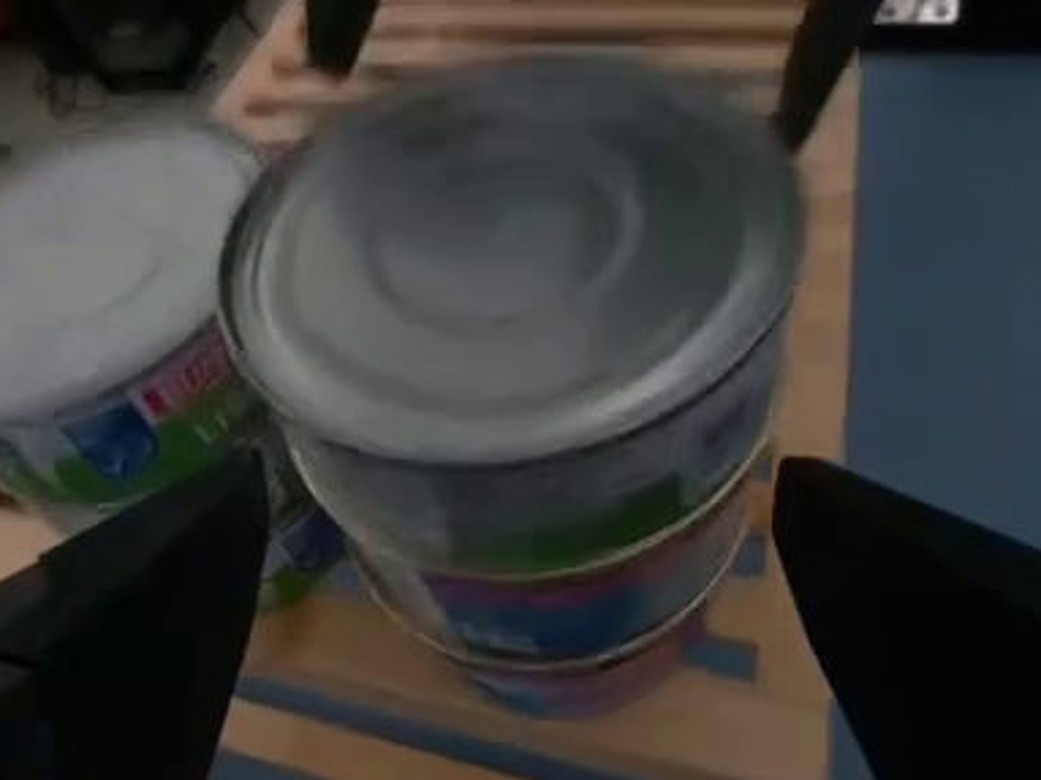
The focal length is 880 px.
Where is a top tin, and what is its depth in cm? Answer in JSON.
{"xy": [515, 254], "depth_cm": 11.9}
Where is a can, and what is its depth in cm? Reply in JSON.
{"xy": [50, 343], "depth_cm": 15.6}
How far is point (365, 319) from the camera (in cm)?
11.6
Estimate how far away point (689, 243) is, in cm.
11.5
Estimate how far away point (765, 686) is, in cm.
18.7
